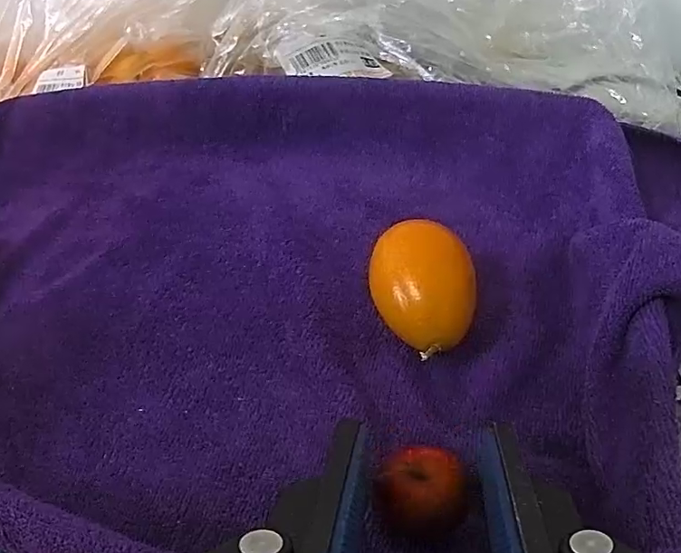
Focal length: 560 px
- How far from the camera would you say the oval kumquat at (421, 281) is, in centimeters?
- around 15.2 centimeters
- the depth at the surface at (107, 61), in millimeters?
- around 294 millimeters
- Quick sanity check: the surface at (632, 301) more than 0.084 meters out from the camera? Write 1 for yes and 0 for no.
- 1
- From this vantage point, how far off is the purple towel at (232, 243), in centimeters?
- around 21.0 centimeters
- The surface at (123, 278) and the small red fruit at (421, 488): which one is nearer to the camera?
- the small red fruit at (421, 488)
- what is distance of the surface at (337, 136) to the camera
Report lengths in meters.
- around 0.238 meters
